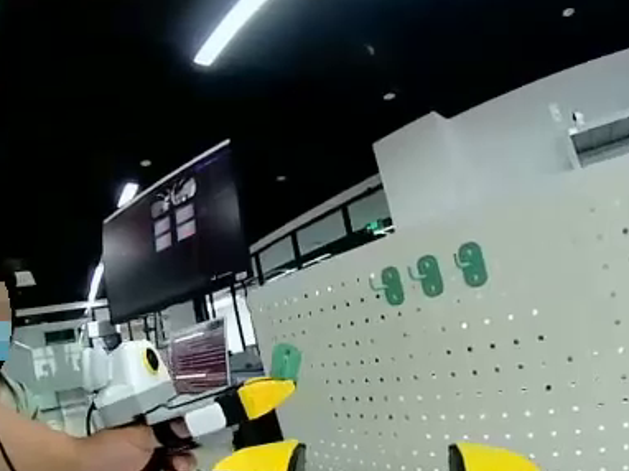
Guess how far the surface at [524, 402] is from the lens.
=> 26.7 centimeters
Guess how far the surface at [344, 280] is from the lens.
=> 44.5 centimeters
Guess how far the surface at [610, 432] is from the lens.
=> 19.5 centimeters
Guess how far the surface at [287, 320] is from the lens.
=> 53.5 centimeters
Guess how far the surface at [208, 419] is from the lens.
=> 23.8 centimeters
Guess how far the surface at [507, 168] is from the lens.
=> 248.5 centimeters
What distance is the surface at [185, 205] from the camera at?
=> 86.7 centimeters
